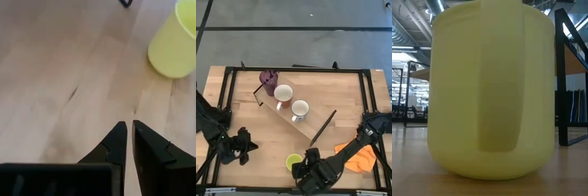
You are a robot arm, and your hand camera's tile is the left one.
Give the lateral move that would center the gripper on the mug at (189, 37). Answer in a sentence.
Lining my fingers up with the mug at (189, 37) takes a sideways move of 0.090 m to the right.
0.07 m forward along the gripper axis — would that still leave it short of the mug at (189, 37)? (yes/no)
Yes.
